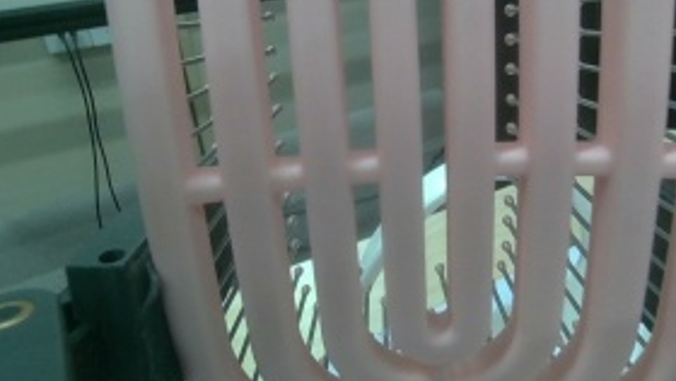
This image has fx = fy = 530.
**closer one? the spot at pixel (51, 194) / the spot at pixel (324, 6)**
spot at pixel (324, 6)

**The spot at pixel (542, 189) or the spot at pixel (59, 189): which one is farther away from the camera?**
spot at pixel (59, 189)

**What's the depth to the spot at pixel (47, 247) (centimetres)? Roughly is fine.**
150

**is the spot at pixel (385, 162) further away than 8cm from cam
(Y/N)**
N

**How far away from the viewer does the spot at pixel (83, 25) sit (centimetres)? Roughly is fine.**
79

